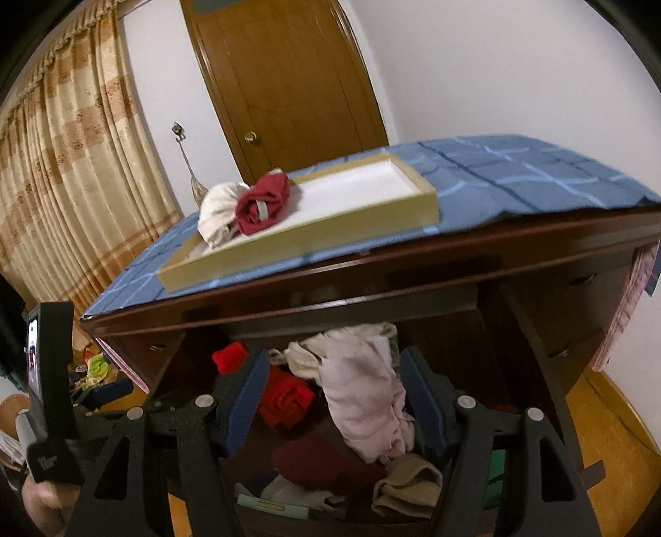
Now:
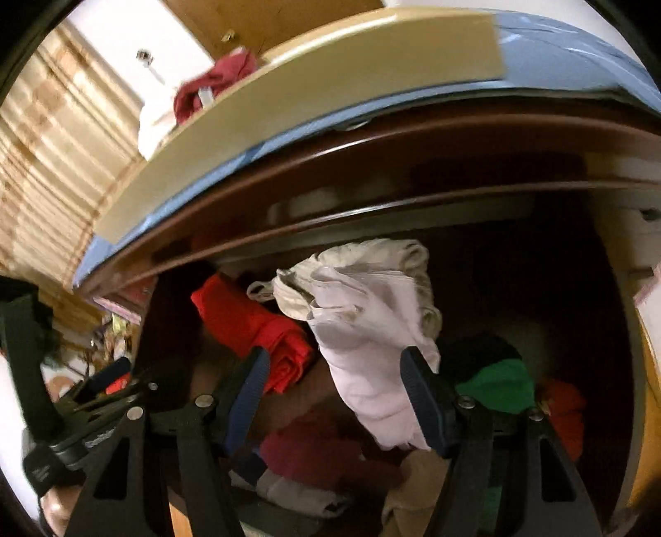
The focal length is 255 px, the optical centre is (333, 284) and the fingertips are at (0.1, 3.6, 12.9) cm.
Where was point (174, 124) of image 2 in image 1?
[233, 218]
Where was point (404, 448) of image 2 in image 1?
[384, 461]
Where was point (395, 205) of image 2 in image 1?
[380, 297]
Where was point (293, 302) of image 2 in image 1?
[303, 363]
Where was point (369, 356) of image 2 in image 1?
[359, 389]
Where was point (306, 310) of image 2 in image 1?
[311, 370]
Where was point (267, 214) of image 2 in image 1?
[291, 298]
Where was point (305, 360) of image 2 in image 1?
[309, 403]
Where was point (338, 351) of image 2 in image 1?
[338, 386]
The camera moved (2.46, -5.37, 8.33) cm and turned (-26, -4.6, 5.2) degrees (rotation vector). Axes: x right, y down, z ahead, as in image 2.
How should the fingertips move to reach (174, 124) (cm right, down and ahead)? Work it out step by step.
Match in image 1: (233, 218)
Lens distortion: too large to triangulate
Depth ≈ 17.0 cm
Right of the camera ≈ -15.0 cm
Down from the camera ≈ -15.2 cm
Offset = (right, down, depth) − fingertips = (-15.0, -15.2, 17.0) − (0.1, 3.6, 12.9) = (-15.1, -18.8, 4.1) cm
Between the fingers? no
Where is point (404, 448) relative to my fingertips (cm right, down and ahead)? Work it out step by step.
Match in image 1: (384, 461)
Lens distortion: noticeable, but triangulation still works here
Corrected for the turn = (384, 461) rotated by (26, 4.6, -5.2) degrees = (404, 320)
Shift in y = 320 − 448 = -128 px
Pixels from centre = 320 − 284 = 36 px
Depth = (focal length × move down − pixels from centre × move ahead) / shift = (255 × (-5.37) − 36 × 8.33) / (-128) = (-1369.35 − 299.88) / (-128) = -1669.23 / (-128) = 13.0 cm
Right of the camera ≈ 4.4 cm
Down from the camera ≈ 10.2 cm
Offset = (right, down, depth) − fingertips = (4.4, 10.2, 13.0) − (0.1, 3.6, 12.9) = (4.3, 6.6, 0.1) cm
Between the fingers? no
